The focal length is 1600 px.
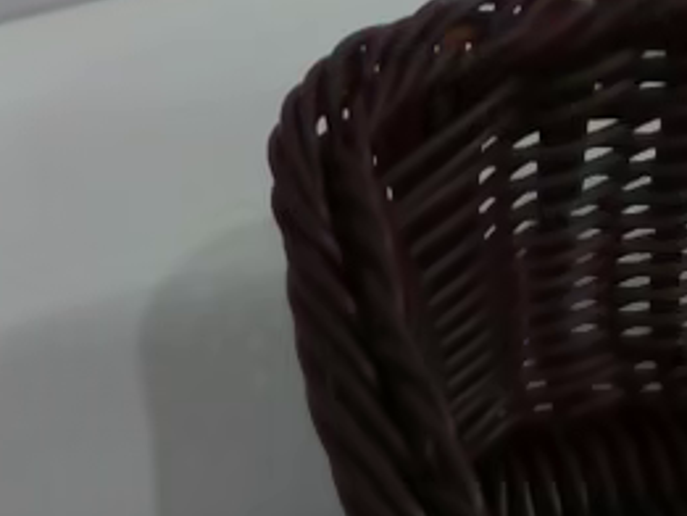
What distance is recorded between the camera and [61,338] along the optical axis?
354 millimetres

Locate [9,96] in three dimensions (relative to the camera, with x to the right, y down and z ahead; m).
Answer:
(-0.084, -0.041, 0.400)

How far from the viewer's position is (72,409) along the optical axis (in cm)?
34.2

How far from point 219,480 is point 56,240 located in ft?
0.247

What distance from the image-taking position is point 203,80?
1.349 feet

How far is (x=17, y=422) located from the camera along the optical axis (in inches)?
13.31

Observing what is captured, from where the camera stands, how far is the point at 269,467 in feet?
1.113

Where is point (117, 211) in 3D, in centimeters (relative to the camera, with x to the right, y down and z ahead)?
(-5.4, -1.1, 38.0)

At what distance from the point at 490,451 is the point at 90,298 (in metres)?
0.097

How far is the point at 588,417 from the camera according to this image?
0.341m

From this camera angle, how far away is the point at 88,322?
1.174ft

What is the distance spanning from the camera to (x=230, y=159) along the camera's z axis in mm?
395

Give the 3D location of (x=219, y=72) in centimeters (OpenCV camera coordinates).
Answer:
(-3.2, -4.8, 41.3)

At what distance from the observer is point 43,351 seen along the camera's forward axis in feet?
1.152
